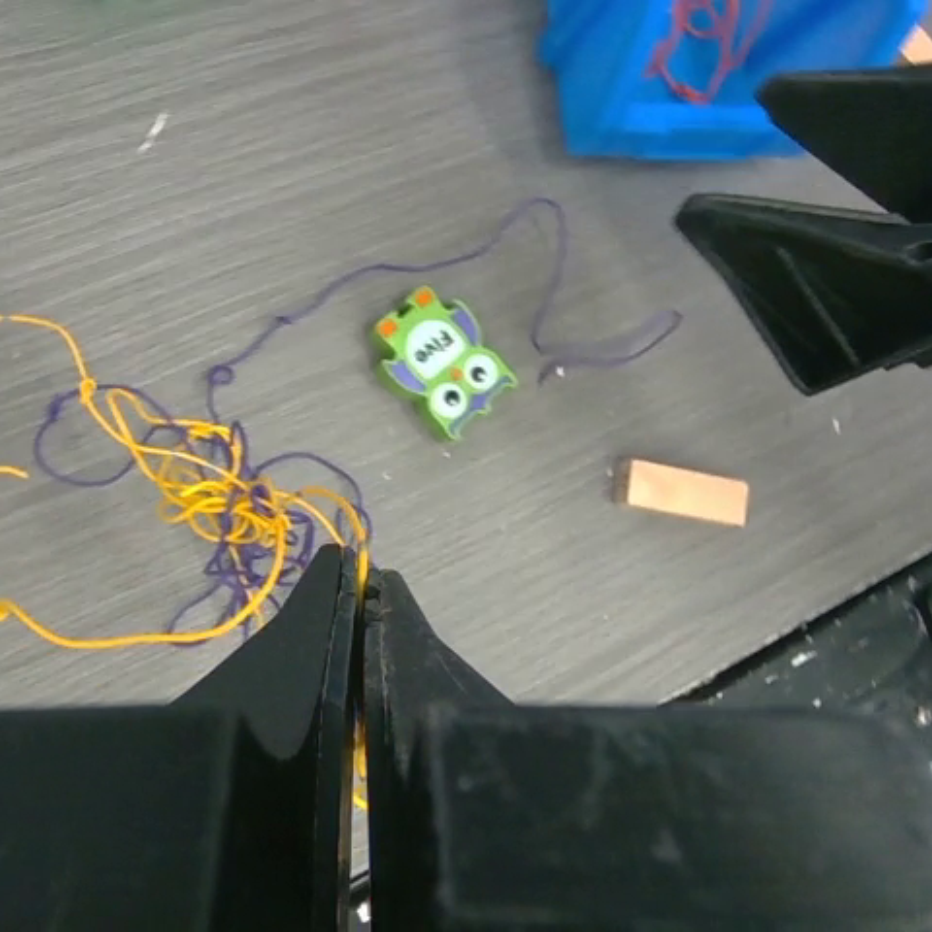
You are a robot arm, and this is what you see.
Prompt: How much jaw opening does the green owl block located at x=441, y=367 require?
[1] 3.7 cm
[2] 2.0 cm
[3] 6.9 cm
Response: 3

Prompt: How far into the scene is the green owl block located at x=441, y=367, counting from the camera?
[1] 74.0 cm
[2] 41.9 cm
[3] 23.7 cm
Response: 2

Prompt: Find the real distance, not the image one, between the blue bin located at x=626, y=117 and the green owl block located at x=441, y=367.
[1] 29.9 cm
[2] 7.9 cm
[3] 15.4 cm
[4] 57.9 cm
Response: 3

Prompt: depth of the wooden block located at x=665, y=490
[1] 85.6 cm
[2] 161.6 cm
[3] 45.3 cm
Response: 3

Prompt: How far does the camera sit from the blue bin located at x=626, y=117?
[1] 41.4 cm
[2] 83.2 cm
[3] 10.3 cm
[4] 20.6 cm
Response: 1

